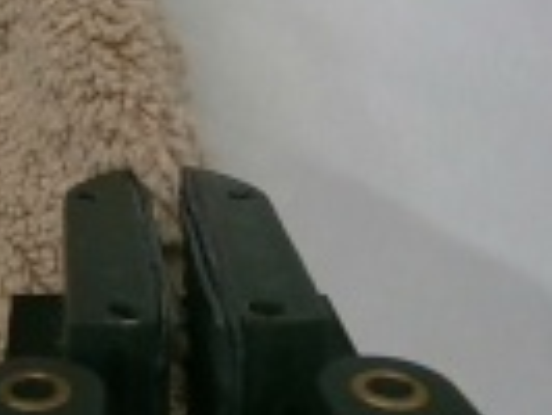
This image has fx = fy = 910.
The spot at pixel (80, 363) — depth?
The depth is 71 mm.
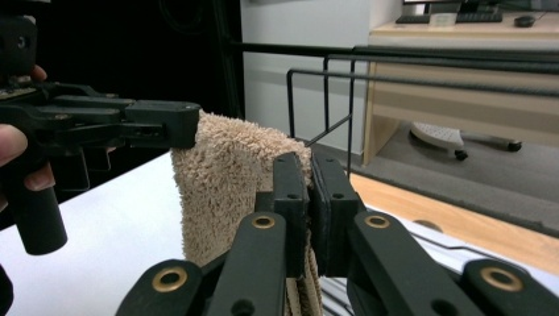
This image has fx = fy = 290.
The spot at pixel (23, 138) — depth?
The depth is 144 mm.
